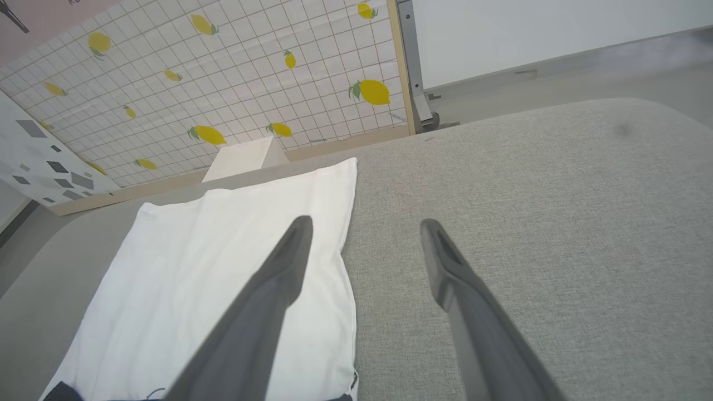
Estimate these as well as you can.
lens-to-point (664,134) distance - 28 cm.
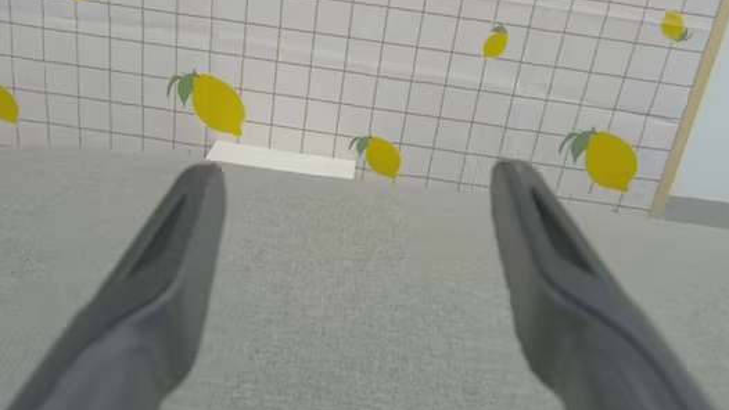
lens-to-point (345,94) distance - 98 cm.
